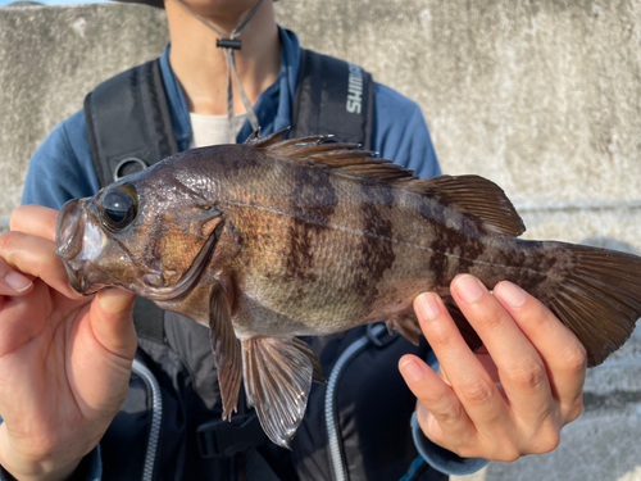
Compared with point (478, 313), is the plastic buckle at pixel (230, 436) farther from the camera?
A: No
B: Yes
B
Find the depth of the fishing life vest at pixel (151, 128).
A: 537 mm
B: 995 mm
A
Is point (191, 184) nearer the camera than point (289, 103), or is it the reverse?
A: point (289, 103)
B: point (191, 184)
B
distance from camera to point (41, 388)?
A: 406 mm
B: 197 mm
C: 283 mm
A
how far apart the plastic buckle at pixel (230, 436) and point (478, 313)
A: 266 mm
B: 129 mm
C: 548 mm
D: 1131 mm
A
